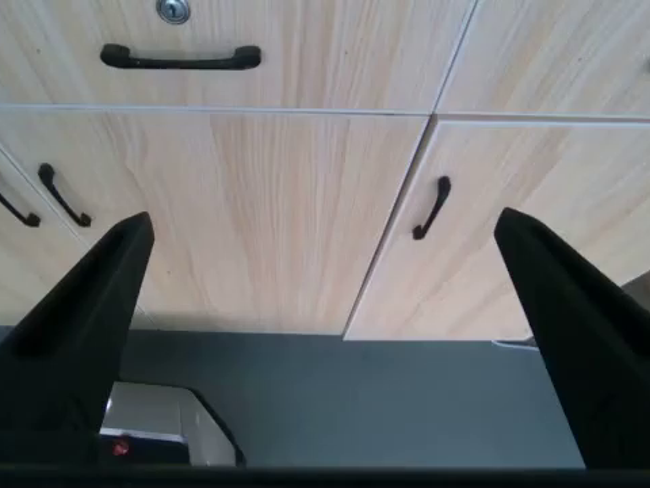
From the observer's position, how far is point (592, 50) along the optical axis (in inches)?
15.32

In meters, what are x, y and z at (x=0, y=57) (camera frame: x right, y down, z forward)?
(-0.271, -0.156, 0.351)

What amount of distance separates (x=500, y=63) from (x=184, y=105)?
28.7cm

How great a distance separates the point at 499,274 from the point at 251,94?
576 millimetres

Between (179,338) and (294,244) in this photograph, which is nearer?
(294,244)

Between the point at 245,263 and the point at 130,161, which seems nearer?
the point at 130,161

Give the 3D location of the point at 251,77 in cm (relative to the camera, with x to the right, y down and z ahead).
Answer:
(-6.4, -14.6, 38.6)

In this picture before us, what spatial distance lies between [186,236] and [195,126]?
9.66 inches

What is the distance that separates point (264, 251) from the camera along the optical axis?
0.70 m

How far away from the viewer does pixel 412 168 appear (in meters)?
0.52

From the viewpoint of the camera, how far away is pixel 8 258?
706 millimetres

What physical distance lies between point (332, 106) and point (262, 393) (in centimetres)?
80.6

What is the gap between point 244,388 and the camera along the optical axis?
1046mm

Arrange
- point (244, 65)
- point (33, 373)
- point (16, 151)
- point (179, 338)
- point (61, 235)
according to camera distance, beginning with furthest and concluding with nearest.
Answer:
point (179, 338) > point (61, 235) > point (16, 151) > point (244, 65) > point (33, 373)

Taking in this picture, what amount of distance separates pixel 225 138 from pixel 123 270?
38.4 centimetres

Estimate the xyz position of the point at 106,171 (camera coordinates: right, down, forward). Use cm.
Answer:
(-25.2, -8.4, 49.7)

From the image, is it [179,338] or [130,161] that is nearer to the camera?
[130,161]

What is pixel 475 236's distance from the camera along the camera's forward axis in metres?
0.68

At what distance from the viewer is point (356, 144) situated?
477 millimetres

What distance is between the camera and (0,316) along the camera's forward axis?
3.257 feet

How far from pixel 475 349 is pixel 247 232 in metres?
0.77

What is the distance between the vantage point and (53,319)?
0.08 m

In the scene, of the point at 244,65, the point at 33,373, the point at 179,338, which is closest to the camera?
the point at 33,373
